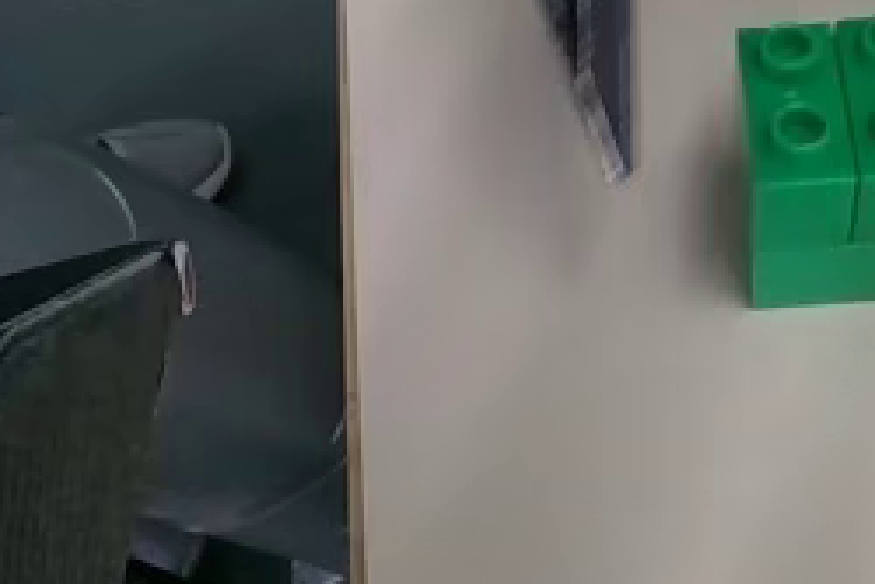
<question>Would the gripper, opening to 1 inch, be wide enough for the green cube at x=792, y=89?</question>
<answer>yes</answer>
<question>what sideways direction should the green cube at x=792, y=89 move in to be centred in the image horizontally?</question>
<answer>left</answer>
